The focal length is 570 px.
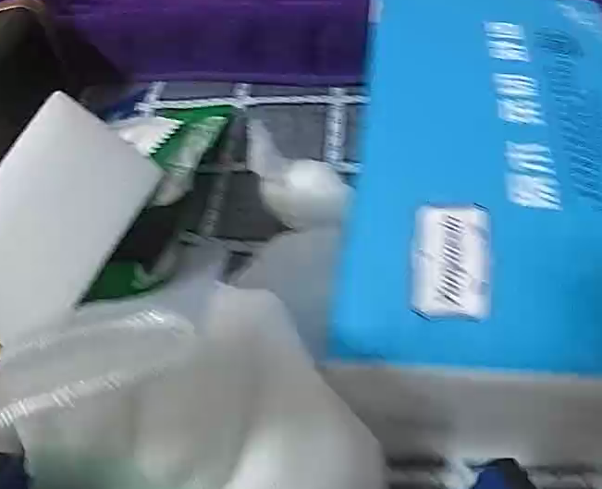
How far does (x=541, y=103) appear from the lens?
0.462 ft

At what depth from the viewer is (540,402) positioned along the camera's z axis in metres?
0.108

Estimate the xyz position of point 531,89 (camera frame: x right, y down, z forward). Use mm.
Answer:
(64, -44, 144)

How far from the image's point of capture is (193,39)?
246mm

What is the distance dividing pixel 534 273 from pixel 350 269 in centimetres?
3.9

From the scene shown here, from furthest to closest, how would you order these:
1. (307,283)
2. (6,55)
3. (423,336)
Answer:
(6,55), (307,283), (423,336)

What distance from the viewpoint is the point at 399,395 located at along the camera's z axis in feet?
0.386

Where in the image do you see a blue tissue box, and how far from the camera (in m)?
(505, 190), 0.125 m

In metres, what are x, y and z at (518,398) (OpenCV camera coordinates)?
(0.045, 0.031, 0.108)

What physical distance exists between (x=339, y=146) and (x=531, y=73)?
0.306 ft

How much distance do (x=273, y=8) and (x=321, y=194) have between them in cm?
9.9

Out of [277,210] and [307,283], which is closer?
[307,283]

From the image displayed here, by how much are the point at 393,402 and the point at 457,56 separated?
0.333 ft

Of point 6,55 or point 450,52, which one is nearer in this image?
point 450,52

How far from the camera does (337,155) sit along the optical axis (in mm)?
224

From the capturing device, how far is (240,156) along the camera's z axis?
0.751 feet

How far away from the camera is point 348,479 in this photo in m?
0.111

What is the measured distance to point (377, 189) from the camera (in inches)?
5.26
